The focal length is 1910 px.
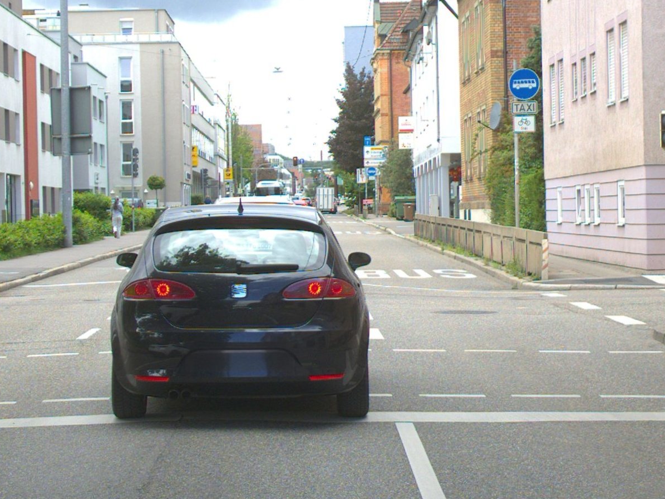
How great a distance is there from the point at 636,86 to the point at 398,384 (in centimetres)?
1961

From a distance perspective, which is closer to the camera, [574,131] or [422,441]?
[422,441]

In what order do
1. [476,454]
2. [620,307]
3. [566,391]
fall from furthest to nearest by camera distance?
[620,307] → [566,391] → [476,454]

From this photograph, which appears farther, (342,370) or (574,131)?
(574,131)

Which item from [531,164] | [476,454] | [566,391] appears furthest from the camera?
[531,164]

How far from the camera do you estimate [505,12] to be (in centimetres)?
5645

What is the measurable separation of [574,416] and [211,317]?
2801 mm

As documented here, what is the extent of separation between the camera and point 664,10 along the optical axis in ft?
104

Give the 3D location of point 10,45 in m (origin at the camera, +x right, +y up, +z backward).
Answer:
(-12.84, 8.07, -75.80)

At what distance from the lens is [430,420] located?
42.6 ft

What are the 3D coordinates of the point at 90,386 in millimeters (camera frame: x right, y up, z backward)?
(-1937, -1094, -15336)

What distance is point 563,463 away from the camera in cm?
1099

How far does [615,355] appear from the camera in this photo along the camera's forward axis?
18.4 m

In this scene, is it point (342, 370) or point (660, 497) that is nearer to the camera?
point (660, 497)

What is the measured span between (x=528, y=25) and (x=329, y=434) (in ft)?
149

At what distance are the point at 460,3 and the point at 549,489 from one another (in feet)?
226

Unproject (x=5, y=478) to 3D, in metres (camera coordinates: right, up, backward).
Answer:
(-1.82, -1.27, -10.67)

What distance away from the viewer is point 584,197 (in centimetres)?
4111

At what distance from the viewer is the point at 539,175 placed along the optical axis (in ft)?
167

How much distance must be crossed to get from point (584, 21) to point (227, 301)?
96.2ft

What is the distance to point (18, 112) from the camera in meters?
78.1

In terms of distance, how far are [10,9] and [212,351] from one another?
6643cm

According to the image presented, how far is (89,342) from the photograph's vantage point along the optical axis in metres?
19.8
